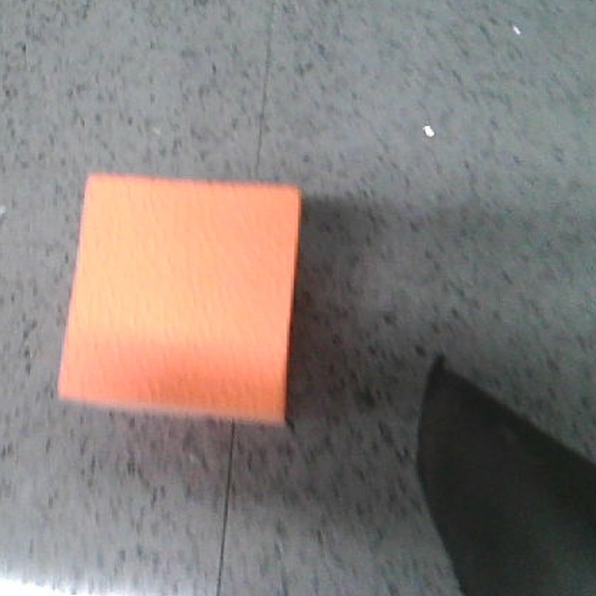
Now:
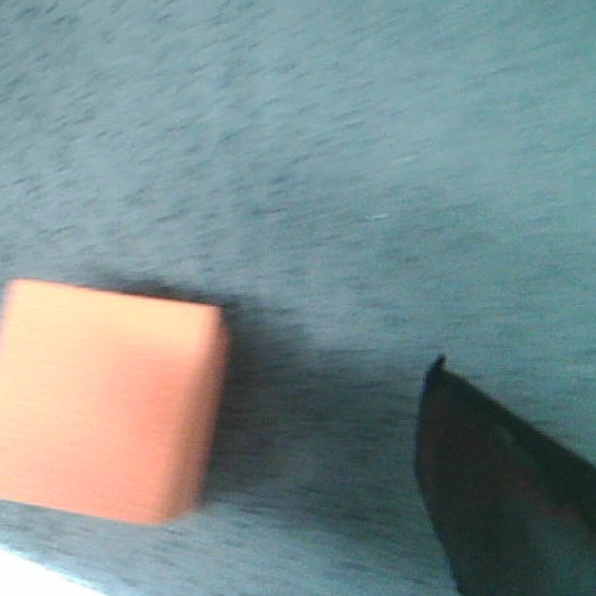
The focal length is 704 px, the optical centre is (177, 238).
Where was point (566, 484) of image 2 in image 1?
on the gripper
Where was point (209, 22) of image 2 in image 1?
out of view
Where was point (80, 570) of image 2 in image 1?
out of view
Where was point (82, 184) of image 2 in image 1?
out of view
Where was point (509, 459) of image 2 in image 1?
on the gripper
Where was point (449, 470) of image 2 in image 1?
on the gripper
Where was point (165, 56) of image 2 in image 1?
out of view
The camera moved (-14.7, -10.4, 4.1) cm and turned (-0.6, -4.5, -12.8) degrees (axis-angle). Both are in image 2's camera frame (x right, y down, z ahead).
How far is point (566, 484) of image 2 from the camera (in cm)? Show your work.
Same point in image 1: it moves with the camera, so can't triangulate
Estimated depth ≈ 7.8 cm
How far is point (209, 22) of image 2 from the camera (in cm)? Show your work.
Same point in image 1: out of view, so can't triangulate
Estimated depth ≈ 29.2 cm
